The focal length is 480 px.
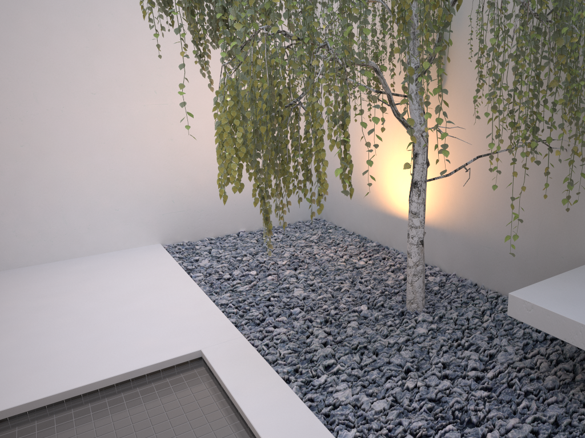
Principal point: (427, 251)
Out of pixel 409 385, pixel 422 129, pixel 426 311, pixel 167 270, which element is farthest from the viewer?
pixel 167 270

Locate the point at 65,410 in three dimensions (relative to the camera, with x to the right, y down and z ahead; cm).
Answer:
(-150, 67, 200)

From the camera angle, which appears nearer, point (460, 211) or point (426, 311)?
point (426, 311)

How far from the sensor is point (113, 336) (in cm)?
251

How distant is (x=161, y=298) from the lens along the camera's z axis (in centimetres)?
297

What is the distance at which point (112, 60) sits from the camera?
3.56 meters

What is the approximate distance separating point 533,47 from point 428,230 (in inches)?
75.6

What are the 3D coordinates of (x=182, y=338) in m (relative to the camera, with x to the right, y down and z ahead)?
(-1.26, 0.45, 2.48)

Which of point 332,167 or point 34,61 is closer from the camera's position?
point 34,61

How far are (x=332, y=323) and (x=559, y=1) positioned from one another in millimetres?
1901

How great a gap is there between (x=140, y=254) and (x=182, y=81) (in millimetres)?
1422

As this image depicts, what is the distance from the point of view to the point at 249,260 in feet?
12.2

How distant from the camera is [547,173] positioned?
2.38m

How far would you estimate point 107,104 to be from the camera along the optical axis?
3601 millimetres

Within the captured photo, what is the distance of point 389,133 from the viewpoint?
3.69 meters

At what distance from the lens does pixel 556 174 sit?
2554 millimetres

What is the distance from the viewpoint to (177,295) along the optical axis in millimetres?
3012

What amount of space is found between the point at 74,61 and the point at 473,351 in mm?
3493

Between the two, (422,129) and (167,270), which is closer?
(422,129)

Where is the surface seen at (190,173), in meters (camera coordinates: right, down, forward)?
(-2.03, -0.67, 4.08)

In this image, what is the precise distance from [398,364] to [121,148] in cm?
300

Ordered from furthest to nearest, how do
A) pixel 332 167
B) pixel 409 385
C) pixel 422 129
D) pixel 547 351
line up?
1. pixel 332 167
2. pixel 422 129
3. pixel 547 351
4. pixel 409 385

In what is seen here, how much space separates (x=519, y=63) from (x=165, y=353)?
223cm
